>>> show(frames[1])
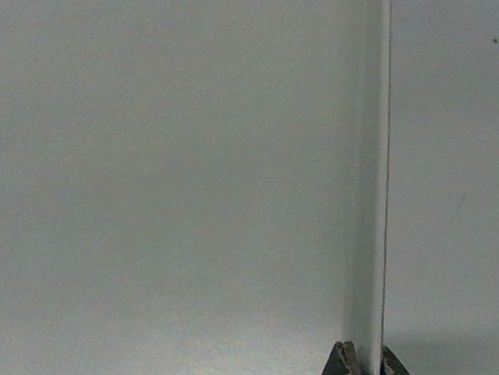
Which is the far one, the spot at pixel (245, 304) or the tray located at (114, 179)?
tray located at (114, 179)
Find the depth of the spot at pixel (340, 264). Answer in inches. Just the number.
4.4
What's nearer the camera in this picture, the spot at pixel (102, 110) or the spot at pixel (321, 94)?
spot at pixel (321, 94)
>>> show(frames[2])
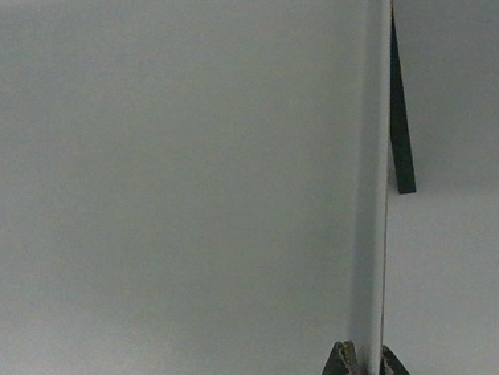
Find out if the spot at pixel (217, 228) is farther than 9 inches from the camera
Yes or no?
no
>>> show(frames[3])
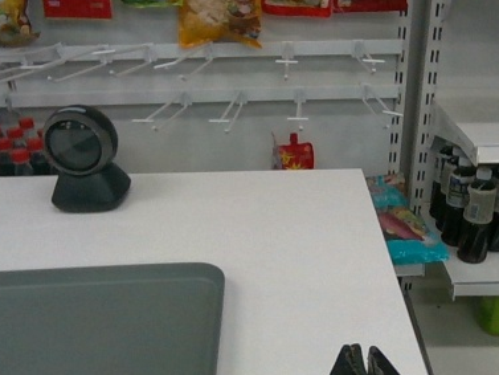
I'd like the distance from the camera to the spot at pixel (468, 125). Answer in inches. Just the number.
40.8
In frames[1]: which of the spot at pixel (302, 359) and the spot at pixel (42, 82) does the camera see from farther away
spot at pixel (42, 82)
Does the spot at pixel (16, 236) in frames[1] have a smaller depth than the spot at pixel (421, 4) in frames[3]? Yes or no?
yes
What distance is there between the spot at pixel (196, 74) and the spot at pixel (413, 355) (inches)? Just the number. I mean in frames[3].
36.8
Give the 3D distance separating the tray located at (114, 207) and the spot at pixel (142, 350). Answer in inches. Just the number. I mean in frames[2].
1.7
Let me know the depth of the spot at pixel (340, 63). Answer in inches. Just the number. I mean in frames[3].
48.0
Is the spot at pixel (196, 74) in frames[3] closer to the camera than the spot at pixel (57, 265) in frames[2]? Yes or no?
no
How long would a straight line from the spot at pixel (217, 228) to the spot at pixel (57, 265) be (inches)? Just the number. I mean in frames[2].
1.8
